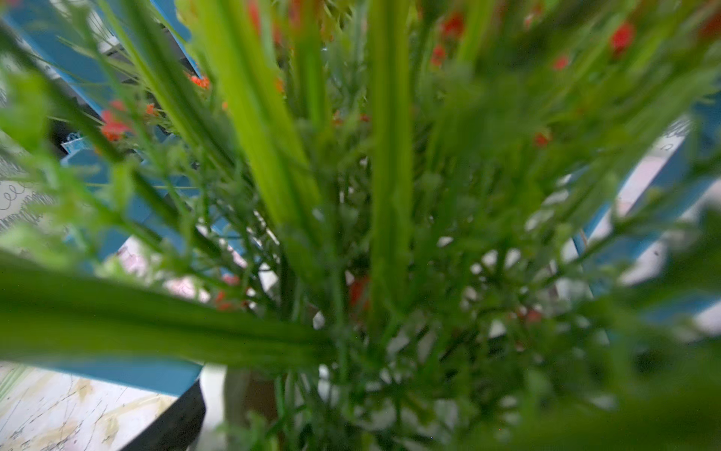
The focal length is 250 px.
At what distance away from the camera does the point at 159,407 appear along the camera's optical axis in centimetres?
21.0

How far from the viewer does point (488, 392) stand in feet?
0.255

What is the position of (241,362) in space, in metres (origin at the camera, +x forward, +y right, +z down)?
(0.041, -0.019, 0.021)

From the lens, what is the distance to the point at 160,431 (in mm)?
59

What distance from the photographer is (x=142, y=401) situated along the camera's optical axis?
21.7 centimetres

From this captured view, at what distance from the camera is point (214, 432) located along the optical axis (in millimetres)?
63

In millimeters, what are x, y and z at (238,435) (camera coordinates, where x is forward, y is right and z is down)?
(66, -31, 53)

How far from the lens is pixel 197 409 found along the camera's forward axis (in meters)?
0.065

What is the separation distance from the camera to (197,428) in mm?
61

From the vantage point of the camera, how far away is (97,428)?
0.696 ft

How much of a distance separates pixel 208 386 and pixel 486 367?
7.0 cm

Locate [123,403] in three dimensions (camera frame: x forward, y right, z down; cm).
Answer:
(21.9, -20.3, 14.9)

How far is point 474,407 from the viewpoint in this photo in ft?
0.256
